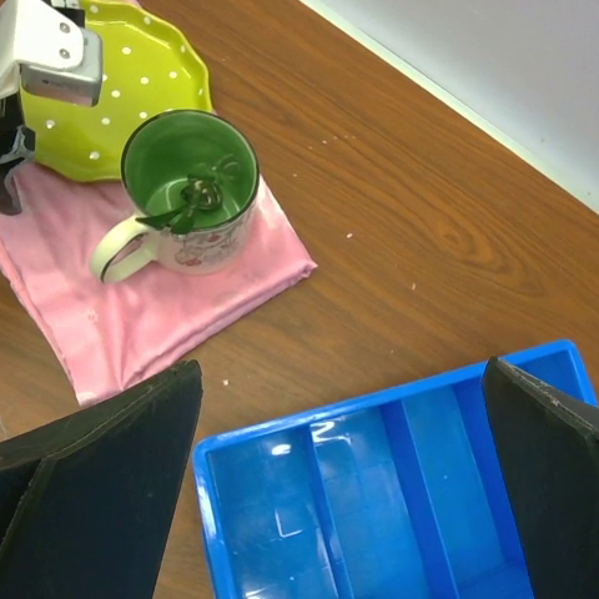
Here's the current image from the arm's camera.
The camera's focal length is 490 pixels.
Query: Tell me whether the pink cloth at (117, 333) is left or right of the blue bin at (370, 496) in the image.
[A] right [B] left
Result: B
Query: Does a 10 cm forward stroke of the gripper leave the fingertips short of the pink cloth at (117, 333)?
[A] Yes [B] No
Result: A
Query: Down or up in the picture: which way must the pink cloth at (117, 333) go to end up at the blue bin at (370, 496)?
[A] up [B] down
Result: B
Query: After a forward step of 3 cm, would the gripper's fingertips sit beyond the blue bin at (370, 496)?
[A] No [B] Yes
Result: A
